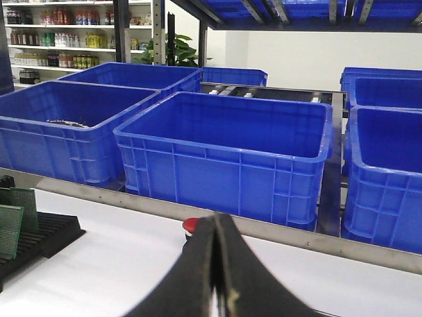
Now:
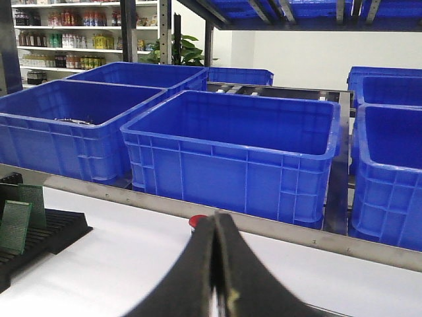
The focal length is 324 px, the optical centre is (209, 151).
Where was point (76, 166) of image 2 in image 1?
[68, 169]
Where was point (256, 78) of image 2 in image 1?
[250, 79]
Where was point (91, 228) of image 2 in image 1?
[85, 232]
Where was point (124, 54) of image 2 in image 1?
[117, 54]
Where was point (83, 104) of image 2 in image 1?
[76, 105]
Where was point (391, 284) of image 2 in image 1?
[383, 286]
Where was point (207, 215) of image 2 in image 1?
[202, 217]
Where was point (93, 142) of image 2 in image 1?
[86, 145]
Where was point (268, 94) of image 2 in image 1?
[261, 95]
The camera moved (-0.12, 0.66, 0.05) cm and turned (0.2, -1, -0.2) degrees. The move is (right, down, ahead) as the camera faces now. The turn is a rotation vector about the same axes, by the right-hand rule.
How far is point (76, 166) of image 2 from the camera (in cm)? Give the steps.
In image 1: (68, 169)
Lens distortion: small
With the camera's turn undone = (68, 169) rotated by (-0.2, 1, 0.2) degrees = (75, 170)
Shift in y = 170 - 166 = 4 px, too small to triangulate
Depth by eye ~ 77.6 cm
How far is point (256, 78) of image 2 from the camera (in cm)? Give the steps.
In image 1: (250, 79)
Lens distortion: small
With the camera's turn undone = (250, 79) rotated by (-0.2, 1, 0.2) degrees = (256, 80)
Shift in y = 80 - 78 = 2 px, too small to triangulate
Depth by eye ~ 217.5 cm
